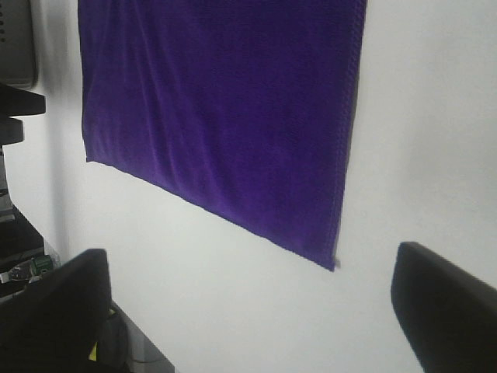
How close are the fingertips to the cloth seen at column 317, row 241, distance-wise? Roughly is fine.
11 centimeters
